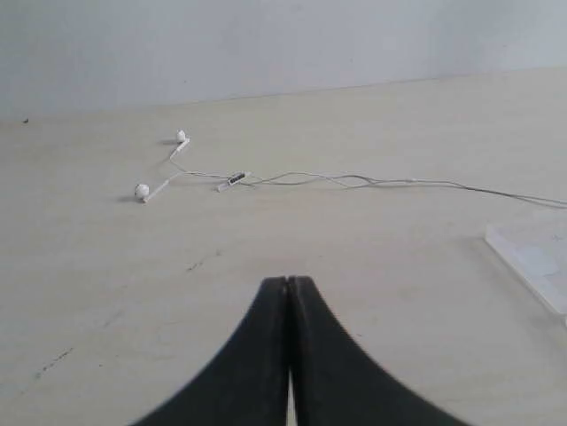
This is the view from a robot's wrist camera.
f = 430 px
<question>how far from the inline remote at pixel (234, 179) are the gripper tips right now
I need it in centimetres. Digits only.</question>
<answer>37.3</answer>
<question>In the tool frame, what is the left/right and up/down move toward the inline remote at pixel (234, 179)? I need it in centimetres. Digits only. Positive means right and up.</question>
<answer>[-5.5, -8.4]</answer>
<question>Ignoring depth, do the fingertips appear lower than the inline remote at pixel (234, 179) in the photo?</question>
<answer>yes</answer>
